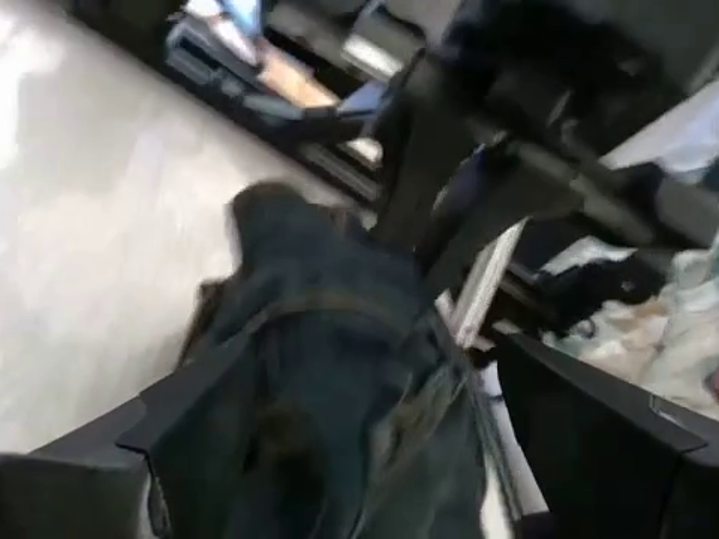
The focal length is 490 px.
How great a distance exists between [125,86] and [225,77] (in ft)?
0.266

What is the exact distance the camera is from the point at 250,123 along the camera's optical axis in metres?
0.436

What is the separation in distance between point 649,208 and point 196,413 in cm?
17.7

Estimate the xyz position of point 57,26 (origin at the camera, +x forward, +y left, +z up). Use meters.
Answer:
(0.363, 0.235, 0.190)

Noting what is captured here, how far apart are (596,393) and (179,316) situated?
25.6 cm

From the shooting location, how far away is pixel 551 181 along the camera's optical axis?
0.166m

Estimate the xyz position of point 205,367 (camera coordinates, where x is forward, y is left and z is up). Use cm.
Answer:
(8.5, 2.8, -1.8)

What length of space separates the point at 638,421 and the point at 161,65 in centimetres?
42.9

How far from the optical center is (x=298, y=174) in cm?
47.5

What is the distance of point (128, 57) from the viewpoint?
405 millimetres

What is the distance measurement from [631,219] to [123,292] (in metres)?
0.250

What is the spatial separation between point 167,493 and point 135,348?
21.7cm

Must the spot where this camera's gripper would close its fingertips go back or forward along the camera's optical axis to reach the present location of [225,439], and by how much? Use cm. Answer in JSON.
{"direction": "back", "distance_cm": 2.7}

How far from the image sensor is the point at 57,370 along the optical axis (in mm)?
218

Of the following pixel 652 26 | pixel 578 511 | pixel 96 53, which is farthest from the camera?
pixel 96 53

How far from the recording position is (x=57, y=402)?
21.1cm

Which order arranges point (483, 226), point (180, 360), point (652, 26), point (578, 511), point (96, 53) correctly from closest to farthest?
point (578, 511)
point (652, 26)
point (483, 226)
point (180, 360)
point (96, 53)

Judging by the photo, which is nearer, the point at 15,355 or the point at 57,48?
the point at 15,355

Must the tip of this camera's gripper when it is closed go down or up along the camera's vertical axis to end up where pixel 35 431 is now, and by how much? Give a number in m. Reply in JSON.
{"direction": "down", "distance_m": 0.049}

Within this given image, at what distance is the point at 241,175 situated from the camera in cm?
41.3

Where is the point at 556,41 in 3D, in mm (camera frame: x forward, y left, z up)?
(137, -54, 63)

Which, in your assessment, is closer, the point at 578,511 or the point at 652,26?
the point at 578,511

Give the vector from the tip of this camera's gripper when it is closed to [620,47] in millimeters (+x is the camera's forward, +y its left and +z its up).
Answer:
(21, -64, 79)

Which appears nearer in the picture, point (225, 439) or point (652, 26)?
point (225, 439)

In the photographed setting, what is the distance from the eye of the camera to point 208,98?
0.418 m

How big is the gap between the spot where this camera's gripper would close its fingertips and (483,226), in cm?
8.3

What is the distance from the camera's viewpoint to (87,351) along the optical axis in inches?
9.22
